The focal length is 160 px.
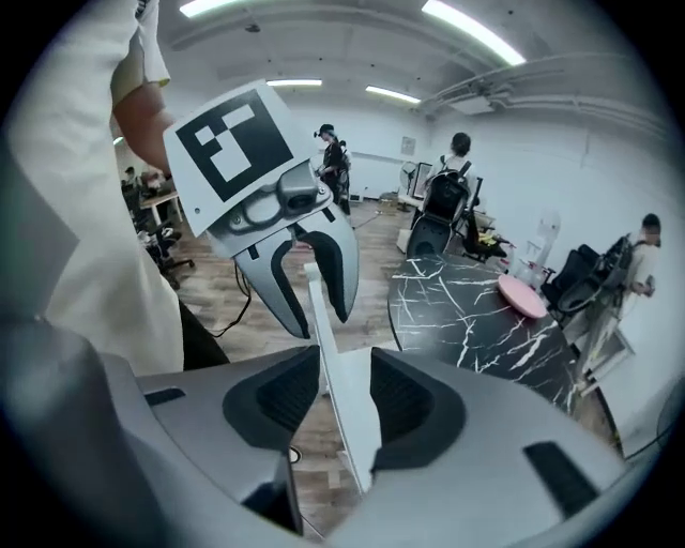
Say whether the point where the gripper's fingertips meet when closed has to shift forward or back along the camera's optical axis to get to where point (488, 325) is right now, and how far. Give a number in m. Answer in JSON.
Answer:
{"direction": "forward", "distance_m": 0.257}

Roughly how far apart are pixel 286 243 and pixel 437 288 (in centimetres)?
51.5

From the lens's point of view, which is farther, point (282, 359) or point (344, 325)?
point (344, 325)

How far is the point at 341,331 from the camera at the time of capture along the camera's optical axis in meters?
1.135

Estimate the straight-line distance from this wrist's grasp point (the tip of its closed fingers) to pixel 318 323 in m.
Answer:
0.099

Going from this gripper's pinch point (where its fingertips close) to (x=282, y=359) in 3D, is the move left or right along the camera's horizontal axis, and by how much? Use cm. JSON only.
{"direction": "left", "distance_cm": 2.5}

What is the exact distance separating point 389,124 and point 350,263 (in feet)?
18.315

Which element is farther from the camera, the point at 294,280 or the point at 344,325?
the point at 294,280

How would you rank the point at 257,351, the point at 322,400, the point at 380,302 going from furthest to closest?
the point at 380,302
the point at 257,351
the point at 322,400

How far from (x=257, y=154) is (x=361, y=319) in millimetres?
1261

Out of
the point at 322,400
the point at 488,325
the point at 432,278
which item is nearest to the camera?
the point at 488,325

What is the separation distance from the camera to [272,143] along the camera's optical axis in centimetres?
7.7

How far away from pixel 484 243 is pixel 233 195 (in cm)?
262.3

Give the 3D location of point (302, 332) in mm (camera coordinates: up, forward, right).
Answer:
(-56, 141, -38)

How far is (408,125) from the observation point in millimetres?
3572

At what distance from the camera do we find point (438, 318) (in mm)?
388

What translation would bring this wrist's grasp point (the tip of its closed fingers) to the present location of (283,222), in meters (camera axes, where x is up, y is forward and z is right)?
(0.091, 0.012, -0.040)

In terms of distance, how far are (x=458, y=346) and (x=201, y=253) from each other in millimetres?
2738

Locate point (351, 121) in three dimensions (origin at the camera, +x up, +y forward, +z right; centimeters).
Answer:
(421.5, 359.2, 20.8)

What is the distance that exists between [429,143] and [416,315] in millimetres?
5752

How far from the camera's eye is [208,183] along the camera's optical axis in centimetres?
6.8

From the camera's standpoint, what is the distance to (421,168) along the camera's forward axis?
176.3 centimetres

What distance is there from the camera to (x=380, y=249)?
2.242 metres

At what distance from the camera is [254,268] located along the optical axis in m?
0.115

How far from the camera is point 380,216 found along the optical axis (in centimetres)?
363.7

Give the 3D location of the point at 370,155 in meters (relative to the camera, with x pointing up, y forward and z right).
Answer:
(3.404, 4.148, 0.783)

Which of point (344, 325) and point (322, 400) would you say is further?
point (344, 325)
